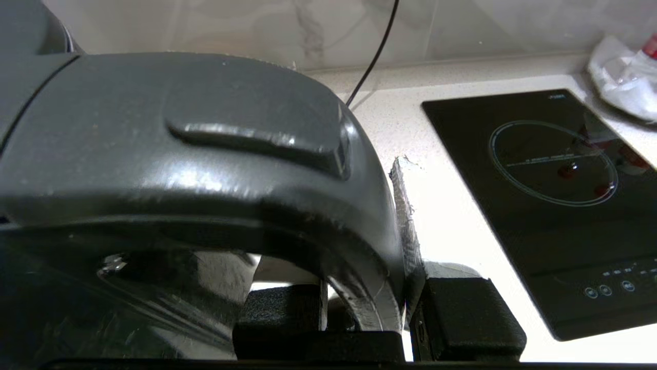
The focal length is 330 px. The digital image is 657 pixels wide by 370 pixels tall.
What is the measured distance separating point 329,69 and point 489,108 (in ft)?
1.048

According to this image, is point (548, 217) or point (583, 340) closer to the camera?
point (583, 340)

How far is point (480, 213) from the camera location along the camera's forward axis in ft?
1.611

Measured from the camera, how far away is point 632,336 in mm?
379

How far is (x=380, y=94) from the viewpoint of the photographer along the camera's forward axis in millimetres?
654

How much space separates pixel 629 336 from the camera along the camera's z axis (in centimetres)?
37.8

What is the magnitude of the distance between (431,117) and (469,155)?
0.106 meters

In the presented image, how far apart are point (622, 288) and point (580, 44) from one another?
49.5 cm

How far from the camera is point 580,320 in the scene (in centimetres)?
38.9

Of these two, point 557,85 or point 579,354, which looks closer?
point 579,354

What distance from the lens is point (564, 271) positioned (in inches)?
16.83

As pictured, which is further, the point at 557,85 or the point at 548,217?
the point at 557,85

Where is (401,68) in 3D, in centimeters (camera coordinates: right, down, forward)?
(13.5, -22.6, 62.7)

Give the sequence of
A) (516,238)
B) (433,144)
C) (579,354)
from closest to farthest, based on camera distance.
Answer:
1. (579,354)
2. (516,238)
3. (433,144)

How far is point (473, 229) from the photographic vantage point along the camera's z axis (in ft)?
1.551

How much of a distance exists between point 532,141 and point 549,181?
99mm

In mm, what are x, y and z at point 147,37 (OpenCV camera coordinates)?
(-276, -231, 504)

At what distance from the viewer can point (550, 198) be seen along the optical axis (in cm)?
50.8

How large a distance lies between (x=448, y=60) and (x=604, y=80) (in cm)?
31.3

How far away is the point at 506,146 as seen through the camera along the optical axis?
0.587 m

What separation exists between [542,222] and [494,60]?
1.132 feet

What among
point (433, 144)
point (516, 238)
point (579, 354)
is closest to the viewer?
point (579, 354)

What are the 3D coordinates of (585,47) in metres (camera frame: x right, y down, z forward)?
(0.515, -0.284, 0.665)
